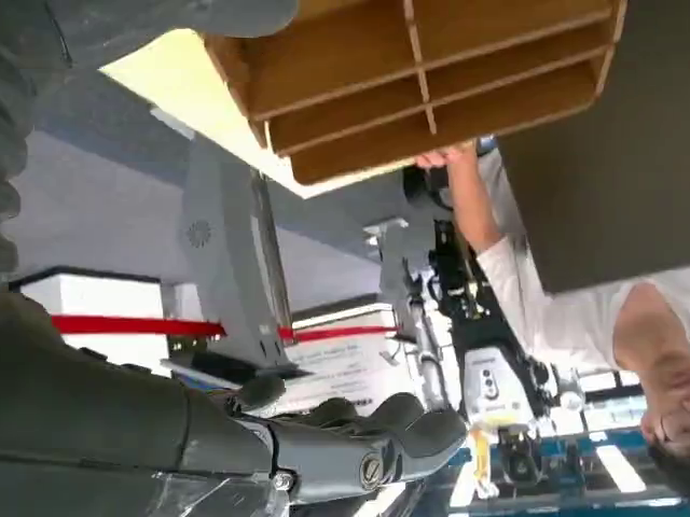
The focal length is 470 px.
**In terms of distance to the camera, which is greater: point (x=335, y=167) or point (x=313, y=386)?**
point (x=313, y=386)

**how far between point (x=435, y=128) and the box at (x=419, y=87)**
around 2.9 cm

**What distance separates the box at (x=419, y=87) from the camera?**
around 27.4 cm

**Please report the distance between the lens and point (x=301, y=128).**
around 29.0 cm

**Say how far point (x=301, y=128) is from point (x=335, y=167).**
around 3.4 cm

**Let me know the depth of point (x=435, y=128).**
around 29.1 cm

